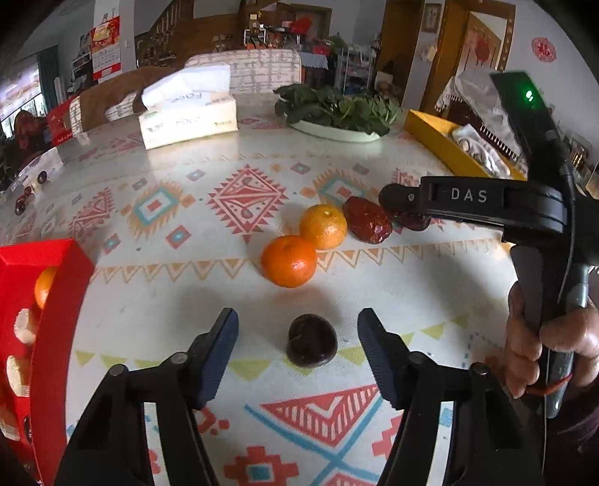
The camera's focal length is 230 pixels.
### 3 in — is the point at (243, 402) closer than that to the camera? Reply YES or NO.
NO

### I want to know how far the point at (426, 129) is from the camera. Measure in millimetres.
322 mm

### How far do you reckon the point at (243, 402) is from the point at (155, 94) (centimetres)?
36.4 cm

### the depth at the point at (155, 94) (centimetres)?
21.9 cm

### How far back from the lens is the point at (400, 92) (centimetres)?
238.5 cm

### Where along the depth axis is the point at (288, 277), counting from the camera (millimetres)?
130 mm

